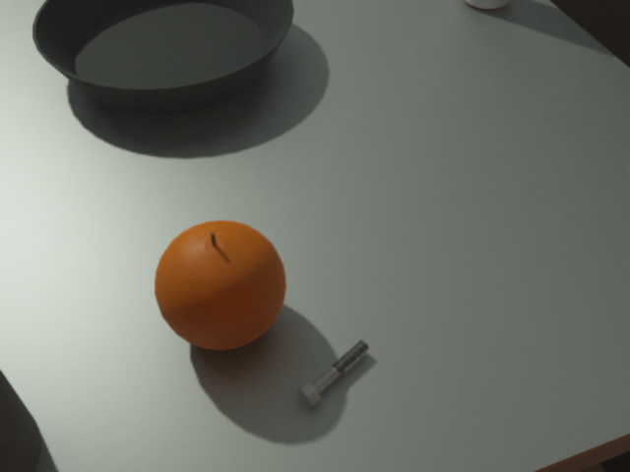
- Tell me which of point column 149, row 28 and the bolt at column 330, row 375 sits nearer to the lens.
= bolt at column 330, row 375
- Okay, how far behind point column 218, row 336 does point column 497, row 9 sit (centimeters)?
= 32.2
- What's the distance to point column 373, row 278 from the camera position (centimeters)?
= 47.1
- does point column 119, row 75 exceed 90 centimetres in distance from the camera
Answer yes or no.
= No
